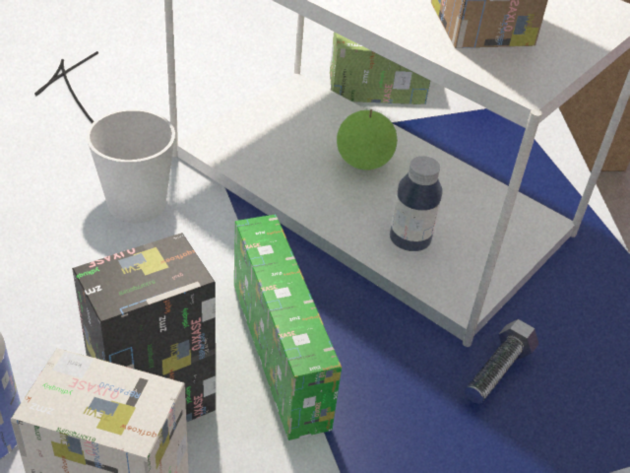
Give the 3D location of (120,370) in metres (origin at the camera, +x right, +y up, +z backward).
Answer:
(-0.128, -0.088, -0.581)

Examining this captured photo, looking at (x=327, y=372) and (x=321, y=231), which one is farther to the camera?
(x=321, y=231)

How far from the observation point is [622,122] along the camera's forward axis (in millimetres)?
2223

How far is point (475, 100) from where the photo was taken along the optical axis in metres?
0.702

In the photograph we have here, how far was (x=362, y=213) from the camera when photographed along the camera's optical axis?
0.958 meters

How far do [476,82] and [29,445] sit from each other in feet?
1.388

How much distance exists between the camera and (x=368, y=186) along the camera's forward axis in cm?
99.2

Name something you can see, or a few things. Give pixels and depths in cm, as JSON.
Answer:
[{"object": "cup", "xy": [133, 179], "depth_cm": 89.4}, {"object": "bolt", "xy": [502, 359], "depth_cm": 81.7}]

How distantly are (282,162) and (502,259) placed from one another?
10.79 inches

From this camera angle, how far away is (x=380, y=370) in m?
0.826

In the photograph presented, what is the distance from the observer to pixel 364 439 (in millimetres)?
769

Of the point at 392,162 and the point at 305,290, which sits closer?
the point at 305,290

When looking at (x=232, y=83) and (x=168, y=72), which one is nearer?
(x=168, y=72)

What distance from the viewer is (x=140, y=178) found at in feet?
2.938

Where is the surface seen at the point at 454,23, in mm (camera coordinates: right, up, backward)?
(115, 175, -724)

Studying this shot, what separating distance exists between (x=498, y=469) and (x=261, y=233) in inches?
11.70

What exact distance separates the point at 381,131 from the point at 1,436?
1.645 feet

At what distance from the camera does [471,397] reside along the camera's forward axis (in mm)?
798
